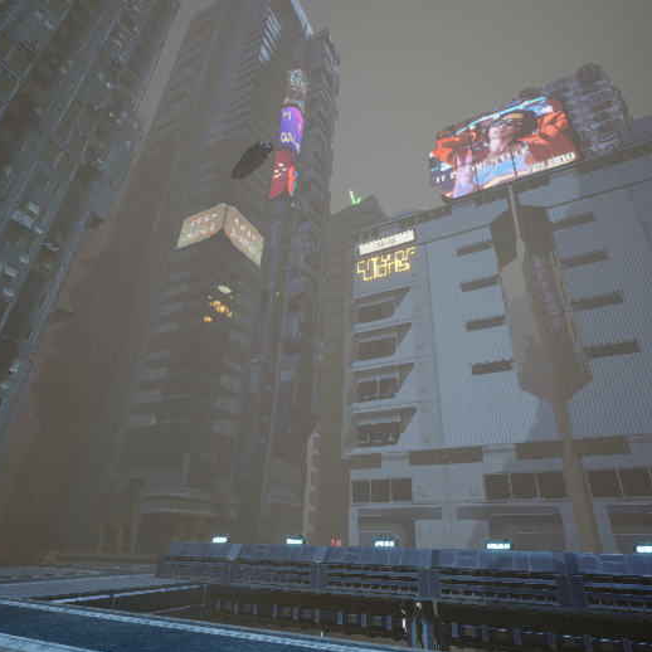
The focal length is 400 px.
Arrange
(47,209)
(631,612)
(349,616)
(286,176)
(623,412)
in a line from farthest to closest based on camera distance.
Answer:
(286,176) > (623,412) > (47,209) > (349,616) > (631,612)

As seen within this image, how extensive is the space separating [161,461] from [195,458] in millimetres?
3321

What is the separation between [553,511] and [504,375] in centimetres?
1478

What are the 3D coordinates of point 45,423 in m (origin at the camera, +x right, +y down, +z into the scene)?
(-32.16, 11.29, 48.61)

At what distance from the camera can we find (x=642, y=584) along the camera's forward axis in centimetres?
1494

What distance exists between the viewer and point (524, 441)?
4127cm

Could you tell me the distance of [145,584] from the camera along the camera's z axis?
22186 millimetres

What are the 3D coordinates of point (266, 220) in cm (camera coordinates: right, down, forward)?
(-954, -1719, 6692)

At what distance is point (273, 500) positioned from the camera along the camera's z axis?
158 feet

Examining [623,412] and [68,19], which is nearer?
[623,412]

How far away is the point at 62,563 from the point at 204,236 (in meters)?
40.3

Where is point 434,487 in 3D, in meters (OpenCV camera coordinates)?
(12.32, 18.12, 44.17)

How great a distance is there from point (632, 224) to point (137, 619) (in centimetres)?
5784

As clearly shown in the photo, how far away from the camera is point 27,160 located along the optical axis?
1418 inches

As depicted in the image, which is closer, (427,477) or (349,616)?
(349,616)

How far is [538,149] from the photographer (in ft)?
187

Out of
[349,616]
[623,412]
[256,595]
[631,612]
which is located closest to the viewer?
[631,612]

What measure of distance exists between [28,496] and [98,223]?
29.7m

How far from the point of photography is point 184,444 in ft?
144

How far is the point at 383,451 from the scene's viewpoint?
4847 centimetres

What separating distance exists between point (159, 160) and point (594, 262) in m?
65.6

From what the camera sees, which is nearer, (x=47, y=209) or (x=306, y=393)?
(x=47, y=209)

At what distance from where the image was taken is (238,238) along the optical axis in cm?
6048
